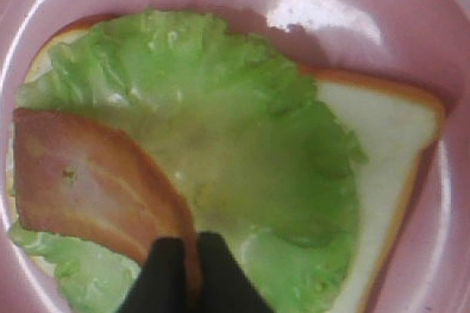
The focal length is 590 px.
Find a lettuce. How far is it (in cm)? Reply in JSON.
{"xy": [229, 116], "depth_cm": 17.0}
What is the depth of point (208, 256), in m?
0.105
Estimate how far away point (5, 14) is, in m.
0.215
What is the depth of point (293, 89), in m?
0.166
